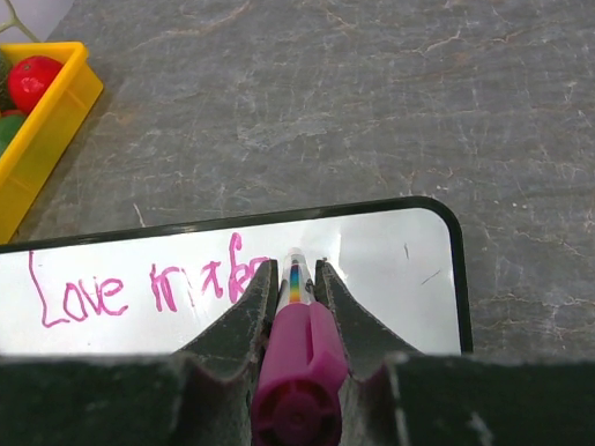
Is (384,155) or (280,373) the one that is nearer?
(280,373)

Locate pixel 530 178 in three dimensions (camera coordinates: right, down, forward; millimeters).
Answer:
(187, -36, 356)

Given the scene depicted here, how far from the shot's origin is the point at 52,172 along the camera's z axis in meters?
0.541

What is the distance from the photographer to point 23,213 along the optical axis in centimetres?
51.3

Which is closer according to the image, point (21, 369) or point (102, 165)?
point (21, 369)

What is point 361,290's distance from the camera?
0.230 m

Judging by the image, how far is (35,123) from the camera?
0.496m

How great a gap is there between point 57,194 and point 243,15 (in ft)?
1.037

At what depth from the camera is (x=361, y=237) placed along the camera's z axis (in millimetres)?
226

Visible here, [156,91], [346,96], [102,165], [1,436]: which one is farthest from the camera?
[156,91]

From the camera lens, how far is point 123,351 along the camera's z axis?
0.270 meters

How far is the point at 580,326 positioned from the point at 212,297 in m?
0.243

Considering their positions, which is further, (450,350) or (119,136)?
(119,136)

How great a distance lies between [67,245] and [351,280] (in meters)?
0.170

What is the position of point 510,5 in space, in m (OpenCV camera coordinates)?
(0.215, -0.220, 0.448)

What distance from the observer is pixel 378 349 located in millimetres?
80

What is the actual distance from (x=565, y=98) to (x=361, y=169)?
0.184 m

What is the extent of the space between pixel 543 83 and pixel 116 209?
434mm

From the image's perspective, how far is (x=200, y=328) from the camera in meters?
0.255

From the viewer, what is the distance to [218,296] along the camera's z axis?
9.84 inches

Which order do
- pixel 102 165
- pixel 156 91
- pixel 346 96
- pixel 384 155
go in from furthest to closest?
pixel 156 91 → pixel 102 165 → pixel 346 96 → pixel 384 155

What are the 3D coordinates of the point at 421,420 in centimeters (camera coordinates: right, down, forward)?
(0.9, 1.4, 3.2)

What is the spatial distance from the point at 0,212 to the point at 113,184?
0.397ft
